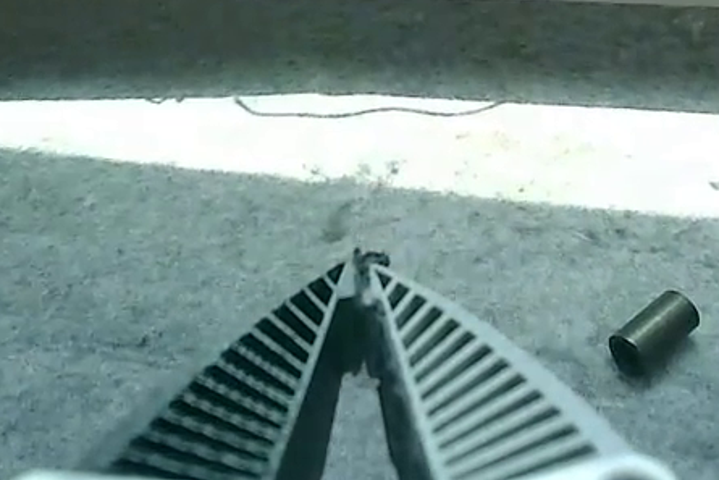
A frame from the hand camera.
- How wide is the sleeve, so I know how far to open the claw?
- Close to 0.8 inches.
- What's the overall length of the sleeve?
- Best guess, 1.5 inches.
- Compute the depth of the sleeve in camera coordinates.
- 10.9 inches.
